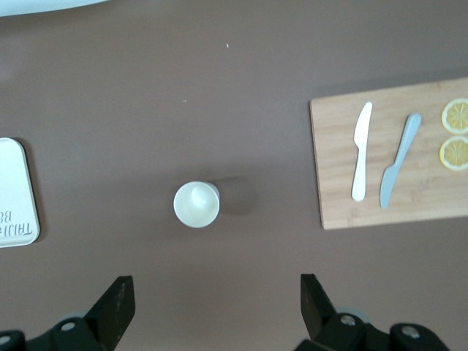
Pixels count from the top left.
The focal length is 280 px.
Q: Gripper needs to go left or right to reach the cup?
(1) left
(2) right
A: 1
